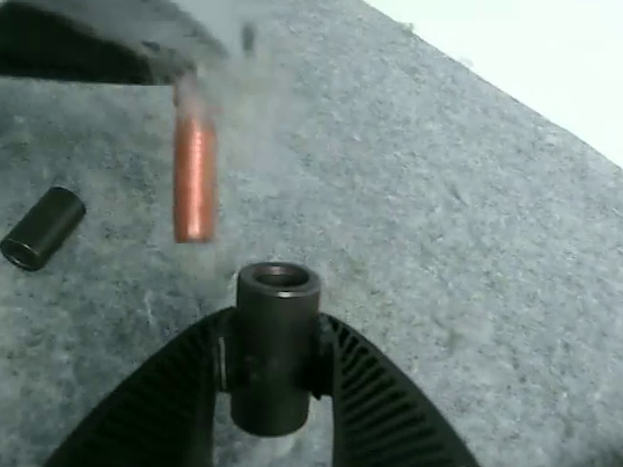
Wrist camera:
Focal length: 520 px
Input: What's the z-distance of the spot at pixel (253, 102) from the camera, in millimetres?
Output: About 328 millimetres
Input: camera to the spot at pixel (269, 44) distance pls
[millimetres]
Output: About 380 millimetres
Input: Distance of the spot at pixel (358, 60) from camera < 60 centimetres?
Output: Yes
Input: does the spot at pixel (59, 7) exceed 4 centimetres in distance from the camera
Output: Yes
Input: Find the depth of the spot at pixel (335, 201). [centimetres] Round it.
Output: About 29 centimetres
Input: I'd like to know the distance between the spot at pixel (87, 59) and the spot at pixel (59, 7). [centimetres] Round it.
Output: About 3 centimetres
